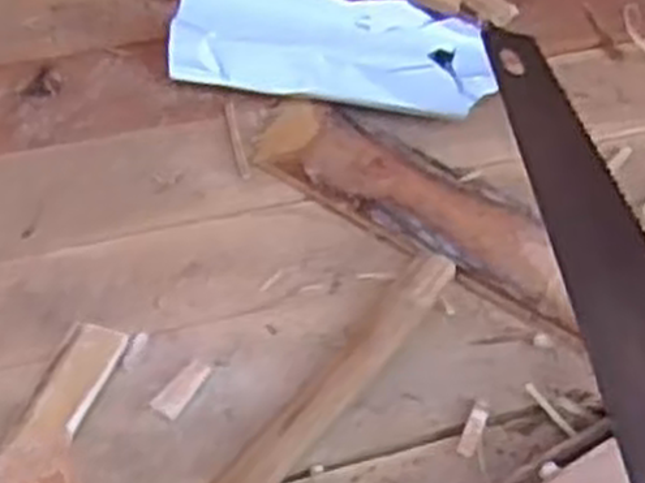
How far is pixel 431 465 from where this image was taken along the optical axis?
26.11 inches

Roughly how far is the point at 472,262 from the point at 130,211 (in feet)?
0.819

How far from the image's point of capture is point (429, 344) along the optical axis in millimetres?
718

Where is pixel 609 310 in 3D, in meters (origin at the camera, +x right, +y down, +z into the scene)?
(0.129, 0.032, 0.474)

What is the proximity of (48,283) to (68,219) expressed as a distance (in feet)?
0.185

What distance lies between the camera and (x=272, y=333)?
71.3 cm

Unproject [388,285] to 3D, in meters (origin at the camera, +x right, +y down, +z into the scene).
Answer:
(0.046, 0.032, 0.739)

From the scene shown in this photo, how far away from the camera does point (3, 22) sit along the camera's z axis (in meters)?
0.869

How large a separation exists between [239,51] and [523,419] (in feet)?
1.151

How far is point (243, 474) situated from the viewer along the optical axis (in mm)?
627

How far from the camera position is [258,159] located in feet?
2.612

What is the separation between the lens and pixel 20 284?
70.7 centimetres

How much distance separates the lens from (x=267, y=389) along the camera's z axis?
68.2 cm

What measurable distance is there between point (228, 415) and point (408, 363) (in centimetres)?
13.1

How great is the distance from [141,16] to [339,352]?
0.358 m

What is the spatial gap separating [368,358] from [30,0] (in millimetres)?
437

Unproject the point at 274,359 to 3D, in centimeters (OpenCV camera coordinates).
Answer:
(-3.3, 8.0, 69.6)

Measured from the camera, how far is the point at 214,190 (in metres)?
0.783
